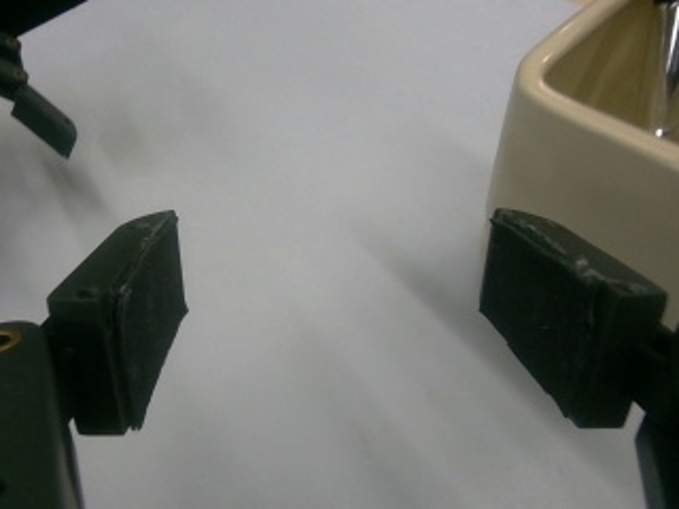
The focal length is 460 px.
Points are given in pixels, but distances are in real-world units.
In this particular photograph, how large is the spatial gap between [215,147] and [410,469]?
0.728 feet

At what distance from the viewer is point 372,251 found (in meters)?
0.24

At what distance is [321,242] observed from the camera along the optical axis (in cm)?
24.3

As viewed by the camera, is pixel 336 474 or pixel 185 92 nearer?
pixel 336 474

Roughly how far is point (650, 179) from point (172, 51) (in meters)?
0.36

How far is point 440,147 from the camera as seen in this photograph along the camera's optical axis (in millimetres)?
270

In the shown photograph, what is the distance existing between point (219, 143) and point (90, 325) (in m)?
0.25

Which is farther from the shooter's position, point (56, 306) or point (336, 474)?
point (336, 474)

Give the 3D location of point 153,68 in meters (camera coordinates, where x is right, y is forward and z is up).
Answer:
(-0.150, 0.358, 0.150)

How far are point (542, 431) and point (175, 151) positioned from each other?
10.24 inches

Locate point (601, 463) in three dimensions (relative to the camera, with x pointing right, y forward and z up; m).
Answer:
(0.094, 0.174, -0.076)

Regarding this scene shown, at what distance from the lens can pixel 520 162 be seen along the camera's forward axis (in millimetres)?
148

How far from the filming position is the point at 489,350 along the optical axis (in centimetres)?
20.1

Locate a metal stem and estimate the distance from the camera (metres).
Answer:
(671, 51), 0.169 metres

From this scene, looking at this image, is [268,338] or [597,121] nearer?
[597,121]

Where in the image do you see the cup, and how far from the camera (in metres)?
[627, 160], 0.120 metres

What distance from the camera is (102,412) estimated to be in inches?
2.86

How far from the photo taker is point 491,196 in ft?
0.59

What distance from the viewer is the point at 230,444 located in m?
0.19
